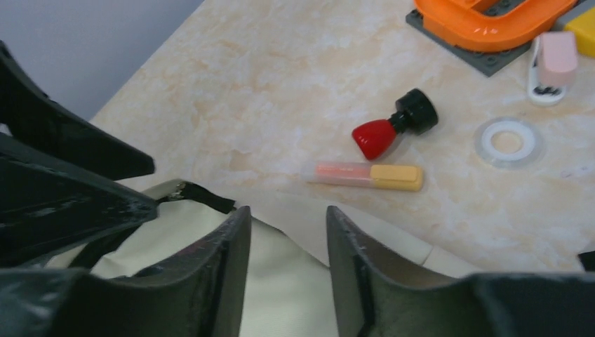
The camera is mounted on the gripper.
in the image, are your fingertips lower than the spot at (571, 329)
no

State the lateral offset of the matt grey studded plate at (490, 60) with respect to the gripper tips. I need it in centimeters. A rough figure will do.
20 cm right

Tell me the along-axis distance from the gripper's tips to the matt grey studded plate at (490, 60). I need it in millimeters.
197 mm

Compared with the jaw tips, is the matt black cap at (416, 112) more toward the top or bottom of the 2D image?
top

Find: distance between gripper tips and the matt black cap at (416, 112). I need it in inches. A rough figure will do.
7 in

